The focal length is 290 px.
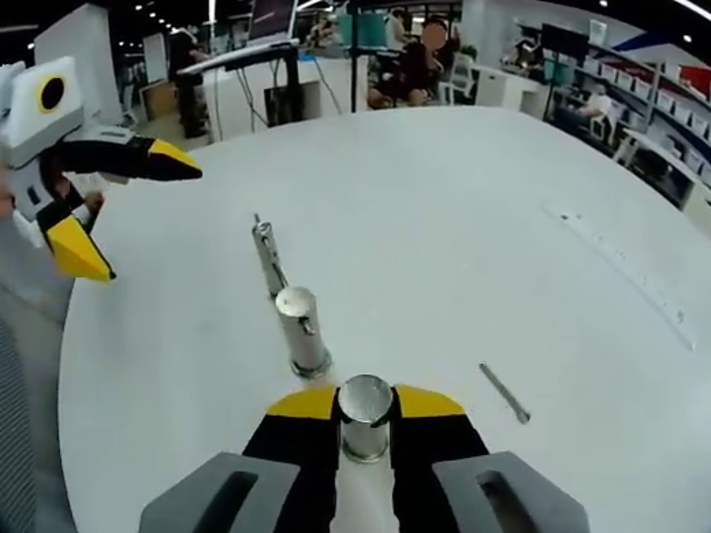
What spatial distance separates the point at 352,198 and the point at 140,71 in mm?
5240

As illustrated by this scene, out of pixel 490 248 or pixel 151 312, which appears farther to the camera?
pixel 490 248

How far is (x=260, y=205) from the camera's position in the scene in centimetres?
31.3

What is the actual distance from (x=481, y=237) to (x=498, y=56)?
539.8 cm

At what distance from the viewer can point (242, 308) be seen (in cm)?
21.1

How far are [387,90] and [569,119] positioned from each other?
2809mm

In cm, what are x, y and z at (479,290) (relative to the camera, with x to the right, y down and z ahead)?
(10.3, 2.0, 22.6)

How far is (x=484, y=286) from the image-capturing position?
22.9 centimetres

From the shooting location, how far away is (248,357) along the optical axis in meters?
0.181

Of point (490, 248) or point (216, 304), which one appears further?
point (490, 248)

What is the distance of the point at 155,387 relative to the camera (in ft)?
0.510

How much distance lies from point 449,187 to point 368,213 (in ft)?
0.410

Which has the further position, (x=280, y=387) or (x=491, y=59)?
(x=491, y=59)

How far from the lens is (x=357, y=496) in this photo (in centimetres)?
12.0

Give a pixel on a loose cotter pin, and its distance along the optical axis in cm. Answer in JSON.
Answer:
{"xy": [503, 394], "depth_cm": 16.0}

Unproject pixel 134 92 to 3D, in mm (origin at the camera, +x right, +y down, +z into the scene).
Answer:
(-3512, -2751, 2945)

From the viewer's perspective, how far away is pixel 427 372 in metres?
0.176

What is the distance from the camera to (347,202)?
1.033ft
